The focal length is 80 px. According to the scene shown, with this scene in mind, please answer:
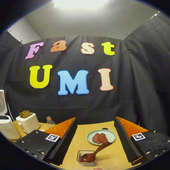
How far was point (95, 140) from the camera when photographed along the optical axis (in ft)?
1.196

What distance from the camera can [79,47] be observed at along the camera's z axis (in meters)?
0.919

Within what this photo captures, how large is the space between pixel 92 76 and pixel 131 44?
0.879 metres

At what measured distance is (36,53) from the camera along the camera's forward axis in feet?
2.729

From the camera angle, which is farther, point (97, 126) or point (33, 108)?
point (33, 108)

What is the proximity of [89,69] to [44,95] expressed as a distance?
25.62 inches

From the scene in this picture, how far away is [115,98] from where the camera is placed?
0.829 metres

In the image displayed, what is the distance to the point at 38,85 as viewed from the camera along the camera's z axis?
80.7 cm

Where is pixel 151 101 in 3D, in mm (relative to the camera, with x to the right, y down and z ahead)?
(690, 193, 535)

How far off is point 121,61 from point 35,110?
1363 mm

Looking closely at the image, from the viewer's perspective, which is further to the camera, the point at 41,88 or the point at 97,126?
the point at 41,88

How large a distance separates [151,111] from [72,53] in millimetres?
1232

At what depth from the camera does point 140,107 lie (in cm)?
61.6

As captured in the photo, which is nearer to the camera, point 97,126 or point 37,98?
point 97,126

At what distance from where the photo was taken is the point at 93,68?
2.897ft

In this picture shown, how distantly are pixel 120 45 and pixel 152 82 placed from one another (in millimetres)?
833

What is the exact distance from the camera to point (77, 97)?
2.707 feet

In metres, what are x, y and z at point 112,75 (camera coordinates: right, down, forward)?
(0.336, -0.132, 0.877)

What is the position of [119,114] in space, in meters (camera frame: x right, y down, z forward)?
(0.413, 0.422, 0.791)

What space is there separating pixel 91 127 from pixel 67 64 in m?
0.819

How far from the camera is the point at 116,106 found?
0.811 metres
